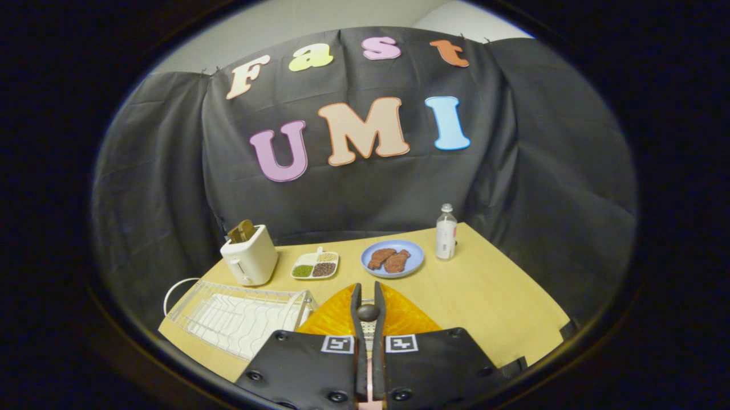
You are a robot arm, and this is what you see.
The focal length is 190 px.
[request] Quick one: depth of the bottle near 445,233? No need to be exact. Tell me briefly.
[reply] 491 mm or so.
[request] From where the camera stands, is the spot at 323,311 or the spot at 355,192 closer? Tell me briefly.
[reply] The spot at 323,311 is closer to the camera.
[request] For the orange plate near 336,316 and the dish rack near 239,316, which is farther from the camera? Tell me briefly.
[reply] The dish rack is farther.
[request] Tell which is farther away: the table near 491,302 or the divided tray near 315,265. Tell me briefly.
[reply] The divided tray, I'd say.
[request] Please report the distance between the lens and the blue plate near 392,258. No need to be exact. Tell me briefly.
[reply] It's about 558 mm away.
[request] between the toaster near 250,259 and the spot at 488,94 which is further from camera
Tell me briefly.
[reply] The spot at 488,94 is more distant.
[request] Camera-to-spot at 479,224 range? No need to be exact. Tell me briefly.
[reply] Estimated at 789 mm.
